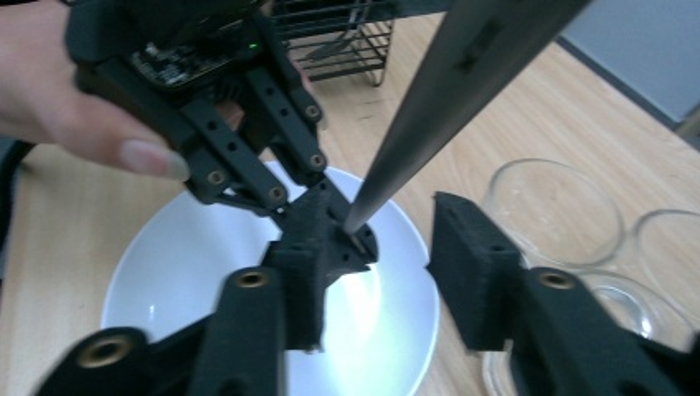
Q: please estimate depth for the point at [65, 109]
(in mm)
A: The point at [65, 109] sits about 115mm away.
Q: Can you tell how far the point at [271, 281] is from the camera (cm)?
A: Its depth is about 6.8cm.
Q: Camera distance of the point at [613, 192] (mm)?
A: Roughly 318mm.
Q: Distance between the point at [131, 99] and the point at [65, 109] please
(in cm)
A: approx 2.1cm
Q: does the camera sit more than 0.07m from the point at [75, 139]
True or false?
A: true
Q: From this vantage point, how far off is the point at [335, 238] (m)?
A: Close to 0.147m.
